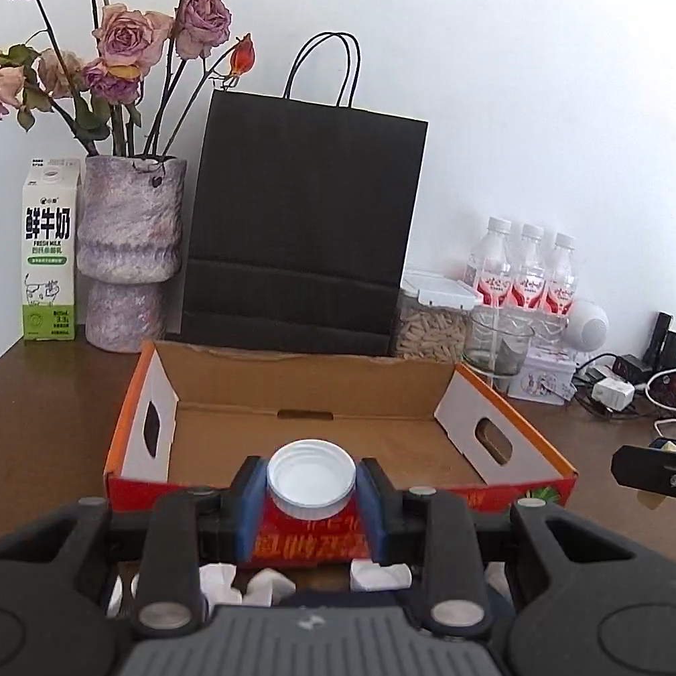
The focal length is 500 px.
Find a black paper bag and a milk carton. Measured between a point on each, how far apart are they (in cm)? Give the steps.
Black paper bag: pixel (303, 201), depth ~ 55.7 cm
Milk carton: pixel (50, 192), depth ~ 53.0 cm
Gap across the image ~ 31.0 cm
Depth gap = 55.7 - 53.0 = 2.7 cm
Distance = sqrt(gap across the image**2 + depth gap**2) = sqrt(31.0**2 + 2.7**2) = 31.1 cm
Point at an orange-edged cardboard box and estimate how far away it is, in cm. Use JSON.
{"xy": [199, 410], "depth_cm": 49.6}
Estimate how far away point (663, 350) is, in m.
0.759
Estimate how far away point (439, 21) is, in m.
0.580
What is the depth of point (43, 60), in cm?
45.7
